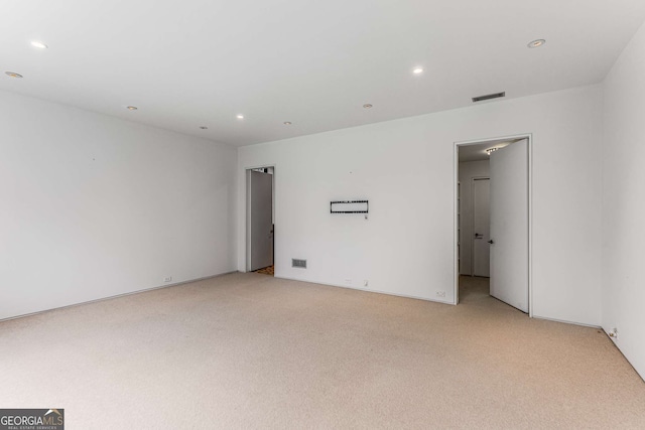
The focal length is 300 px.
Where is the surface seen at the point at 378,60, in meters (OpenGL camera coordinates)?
(0.57, 1.57, -3.04)

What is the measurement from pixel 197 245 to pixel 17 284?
104 inches

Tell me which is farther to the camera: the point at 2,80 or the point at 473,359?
the point at 2,80

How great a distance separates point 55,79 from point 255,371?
393 cm

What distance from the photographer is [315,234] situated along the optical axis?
585 centimetres

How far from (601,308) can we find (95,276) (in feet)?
22.6

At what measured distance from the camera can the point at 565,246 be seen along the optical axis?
3717 mm

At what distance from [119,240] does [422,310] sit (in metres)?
4.88

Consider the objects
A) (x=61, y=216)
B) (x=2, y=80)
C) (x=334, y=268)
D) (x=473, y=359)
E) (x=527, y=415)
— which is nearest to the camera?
(x=527, y=415)

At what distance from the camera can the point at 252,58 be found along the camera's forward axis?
2990mm

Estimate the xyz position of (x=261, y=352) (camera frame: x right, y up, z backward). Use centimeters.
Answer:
(-60, -135, -291)

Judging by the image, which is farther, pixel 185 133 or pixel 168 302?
pixel 185 133

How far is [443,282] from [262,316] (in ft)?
8.95

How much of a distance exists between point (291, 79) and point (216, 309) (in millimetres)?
3233

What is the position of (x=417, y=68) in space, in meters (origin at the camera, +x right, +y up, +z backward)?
(1.02, 1.57, -3.20)

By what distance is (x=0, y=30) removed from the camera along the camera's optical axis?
2512 mm

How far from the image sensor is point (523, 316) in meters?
3.94

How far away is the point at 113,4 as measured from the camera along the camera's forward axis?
7.22 ft

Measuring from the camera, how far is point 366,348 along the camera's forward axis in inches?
118

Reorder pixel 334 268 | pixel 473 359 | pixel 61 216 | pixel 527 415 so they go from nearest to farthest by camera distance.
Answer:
pixel 527 415, pixel 473 359, pixel 61 216, pixel 334 268

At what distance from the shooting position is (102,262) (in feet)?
15.4

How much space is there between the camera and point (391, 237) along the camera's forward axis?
499 centimetres

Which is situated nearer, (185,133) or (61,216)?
(61,216)
